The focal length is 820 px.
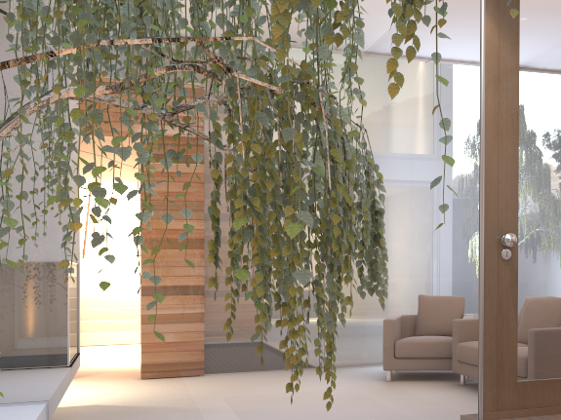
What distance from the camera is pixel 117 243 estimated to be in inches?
157

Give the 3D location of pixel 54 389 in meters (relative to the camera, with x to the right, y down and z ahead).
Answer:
(-0.97, 0.80, 3.89)

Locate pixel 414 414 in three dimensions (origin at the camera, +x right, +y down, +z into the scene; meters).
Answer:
(0.69, 1.06, 4.15)

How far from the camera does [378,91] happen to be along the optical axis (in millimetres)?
4246

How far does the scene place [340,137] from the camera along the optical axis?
1.66 m

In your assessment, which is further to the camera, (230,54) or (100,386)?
(100,386)

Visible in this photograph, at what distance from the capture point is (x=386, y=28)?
14.0ft

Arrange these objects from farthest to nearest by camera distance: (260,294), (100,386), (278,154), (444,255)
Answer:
(444,255) > (100,386) > (278,154) > (260,294)

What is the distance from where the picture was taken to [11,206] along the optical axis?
6.82 feet

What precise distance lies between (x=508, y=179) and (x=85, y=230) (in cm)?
211

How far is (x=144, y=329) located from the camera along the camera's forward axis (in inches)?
156

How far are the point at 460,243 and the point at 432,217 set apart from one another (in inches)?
8.0

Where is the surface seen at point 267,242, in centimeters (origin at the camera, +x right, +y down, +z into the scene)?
(-3, 9, 224)

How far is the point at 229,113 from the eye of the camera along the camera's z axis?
223 cm

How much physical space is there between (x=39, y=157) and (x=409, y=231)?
1733 mm

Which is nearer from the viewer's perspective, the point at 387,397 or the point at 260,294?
the point at 260,294

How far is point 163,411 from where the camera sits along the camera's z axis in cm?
395

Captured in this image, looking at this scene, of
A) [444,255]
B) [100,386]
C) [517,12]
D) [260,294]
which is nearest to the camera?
[517,12]

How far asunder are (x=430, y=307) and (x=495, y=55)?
139 cm

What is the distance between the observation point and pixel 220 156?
163 cm

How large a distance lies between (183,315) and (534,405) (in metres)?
1.92

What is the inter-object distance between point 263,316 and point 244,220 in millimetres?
182

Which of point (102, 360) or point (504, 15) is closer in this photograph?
point (102, 360)
